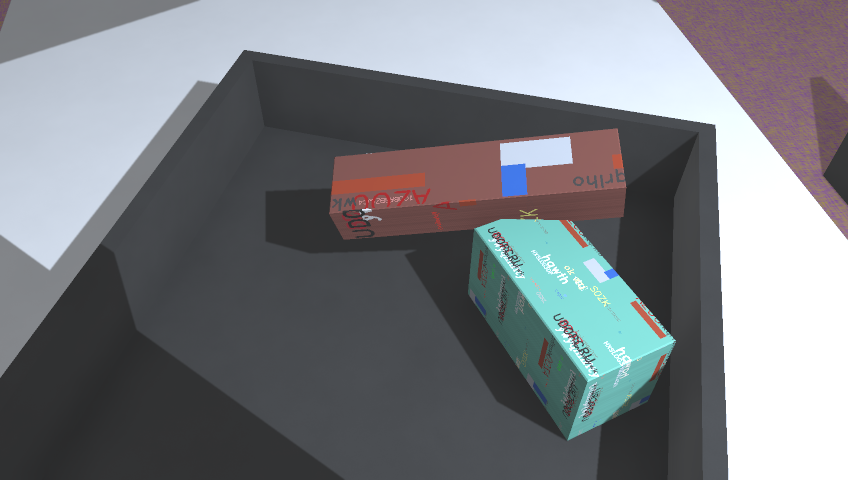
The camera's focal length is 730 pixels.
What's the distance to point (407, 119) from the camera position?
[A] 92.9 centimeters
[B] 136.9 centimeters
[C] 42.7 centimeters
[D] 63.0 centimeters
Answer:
D
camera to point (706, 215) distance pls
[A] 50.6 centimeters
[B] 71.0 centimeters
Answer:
A
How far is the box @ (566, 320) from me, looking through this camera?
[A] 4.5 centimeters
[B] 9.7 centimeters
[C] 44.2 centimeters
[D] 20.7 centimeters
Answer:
C
